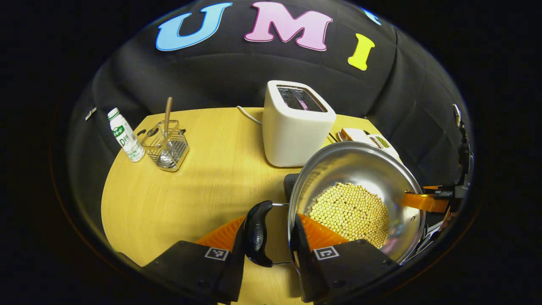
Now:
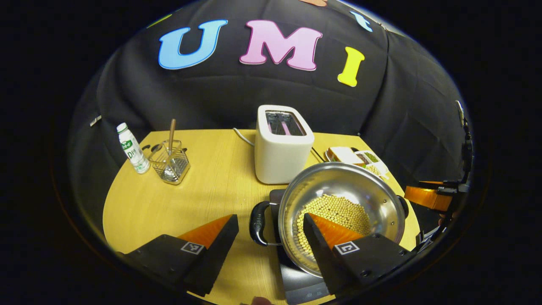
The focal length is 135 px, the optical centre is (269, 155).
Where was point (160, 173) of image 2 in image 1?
[156, 159]
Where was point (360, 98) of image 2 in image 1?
[369, 82]
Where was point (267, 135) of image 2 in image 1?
[284, 109]
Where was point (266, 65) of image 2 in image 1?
[273, 42]
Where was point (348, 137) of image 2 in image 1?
[358, 120]
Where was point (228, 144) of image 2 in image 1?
[231, 123]
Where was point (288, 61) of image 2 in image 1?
[298, 40]
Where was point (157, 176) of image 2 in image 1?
[152, 163]
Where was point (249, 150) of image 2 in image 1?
[256, 129]
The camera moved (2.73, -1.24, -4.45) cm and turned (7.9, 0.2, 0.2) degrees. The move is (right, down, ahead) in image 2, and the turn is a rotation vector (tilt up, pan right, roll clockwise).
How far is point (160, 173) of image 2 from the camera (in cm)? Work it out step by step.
In image 1: (156, 159)
Lens distortion: too large to triangulate
Depth ≈ 28.3 cm
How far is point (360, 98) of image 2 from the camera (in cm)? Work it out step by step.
In image 1: (369, 82)
Lens distortion: too large to triangulate
Depth ≈ 62.9 cm
